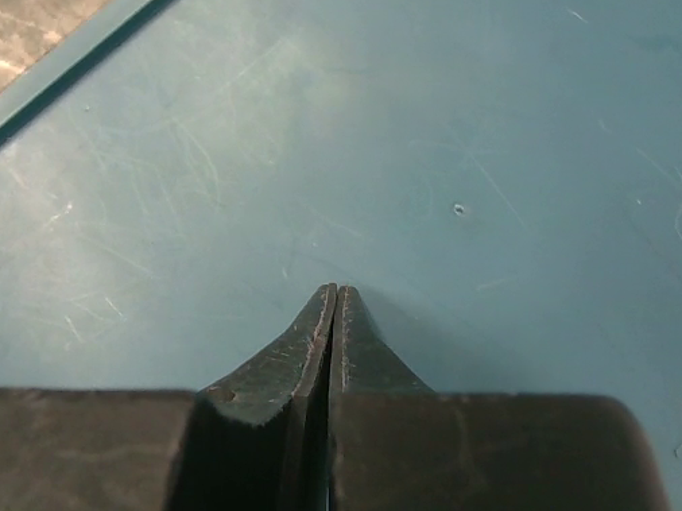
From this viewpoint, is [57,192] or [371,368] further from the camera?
[57,192]

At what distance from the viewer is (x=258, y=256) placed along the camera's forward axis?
15.4 cm

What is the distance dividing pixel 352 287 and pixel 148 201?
65 millimetres

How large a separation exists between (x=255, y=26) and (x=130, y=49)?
1.49 inches

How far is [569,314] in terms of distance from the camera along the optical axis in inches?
5.94

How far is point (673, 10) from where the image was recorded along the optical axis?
153mm

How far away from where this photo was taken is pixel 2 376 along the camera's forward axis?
6.07 inches

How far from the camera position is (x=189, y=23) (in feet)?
0.51

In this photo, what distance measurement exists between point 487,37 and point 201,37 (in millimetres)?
85

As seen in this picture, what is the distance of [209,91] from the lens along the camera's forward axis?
0.511 feet

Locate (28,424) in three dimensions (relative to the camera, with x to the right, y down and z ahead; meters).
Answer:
(-0.019, 0.010, 0.034)

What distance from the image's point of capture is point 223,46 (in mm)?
156

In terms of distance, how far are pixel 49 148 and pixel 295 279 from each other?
3.24 inches

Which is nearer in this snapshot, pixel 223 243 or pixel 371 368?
pixel 371 368

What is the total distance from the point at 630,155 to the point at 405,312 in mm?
81

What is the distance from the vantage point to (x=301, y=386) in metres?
0.08

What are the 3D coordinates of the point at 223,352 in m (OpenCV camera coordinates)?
(-0.033, 0.028, 0.153)

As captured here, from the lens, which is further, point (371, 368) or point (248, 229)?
point (248, 229)

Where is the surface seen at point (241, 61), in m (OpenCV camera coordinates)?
(-0.029, -0.058, 0.156)

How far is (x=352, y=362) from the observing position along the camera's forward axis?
0.299 ft

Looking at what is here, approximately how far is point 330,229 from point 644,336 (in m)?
0.10
